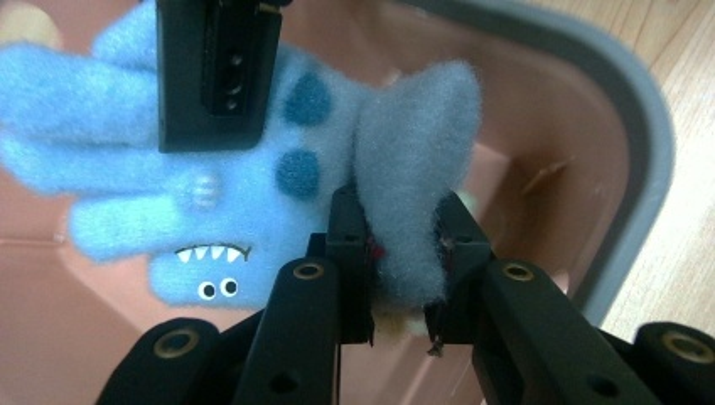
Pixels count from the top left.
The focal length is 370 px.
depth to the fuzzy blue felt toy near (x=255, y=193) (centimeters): 10.0
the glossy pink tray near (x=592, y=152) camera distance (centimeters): 10.8
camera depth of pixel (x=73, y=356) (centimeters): 16.2
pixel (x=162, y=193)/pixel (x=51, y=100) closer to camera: pixel (x=51, y=100)
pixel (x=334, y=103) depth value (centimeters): 9.4
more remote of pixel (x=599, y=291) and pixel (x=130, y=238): pixel (x=130, y=238)
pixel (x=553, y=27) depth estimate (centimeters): 9.0
